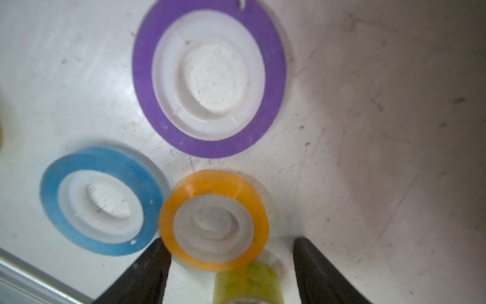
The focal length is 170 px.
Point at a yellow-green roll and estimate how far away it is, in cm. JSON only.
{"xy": [247, 282], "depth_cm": 9.0}
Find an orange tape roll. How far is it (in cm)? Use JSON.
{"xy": [213, 220], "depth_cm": 9.5}
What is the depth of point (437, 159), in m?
0.081
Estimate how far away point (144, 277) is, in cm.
7.1
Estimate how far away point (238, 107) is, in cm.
7.2
